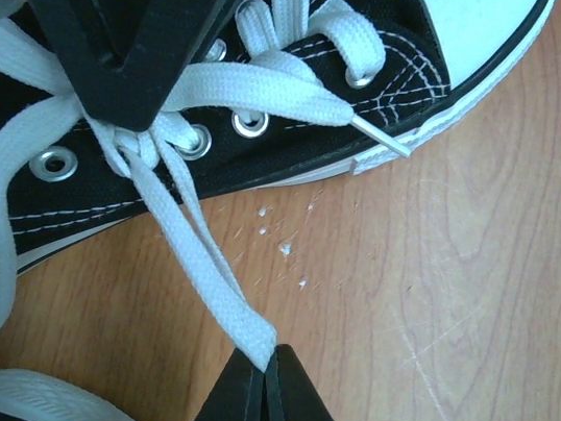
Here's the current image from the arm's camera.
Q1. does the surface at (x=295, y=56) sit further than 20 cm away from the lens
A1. no

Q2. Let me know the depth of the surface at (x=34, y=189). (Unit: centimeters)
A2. approx. 10.5 cm

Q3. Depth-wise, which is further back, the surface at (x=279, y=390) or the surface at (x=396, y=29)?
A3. the surface at (x=396, y=29)

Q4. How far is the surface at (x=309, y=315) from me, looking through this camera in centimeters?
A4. approx. 13.7 cm

